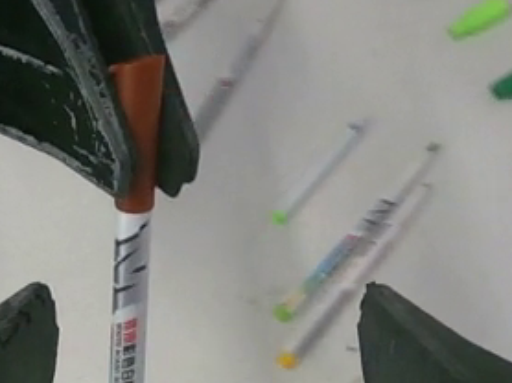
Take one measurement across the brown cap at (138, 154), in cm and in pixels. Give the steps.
Actual size: about 4.0 cm
Opposite edges: (138, 59), (138, 212)
Apparent size = 212 - 59 = 153 px
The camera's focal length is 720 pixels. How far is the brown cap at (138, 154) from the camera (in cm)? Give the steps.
Distance from the camera = focal length * actual size / apparent size = 720 * 4.0 / 153 = 18.8 cm
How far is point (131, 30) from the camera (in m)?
0.192
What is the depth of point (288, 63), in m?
0.457
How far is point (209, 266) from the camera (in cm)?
41.8
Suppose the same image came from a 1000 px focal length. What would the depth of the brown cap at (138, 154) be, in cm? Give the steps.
Distance from the camera = focal length * actual size / apparent size = 1000 * 4.0 / 153 = 26.1 cm
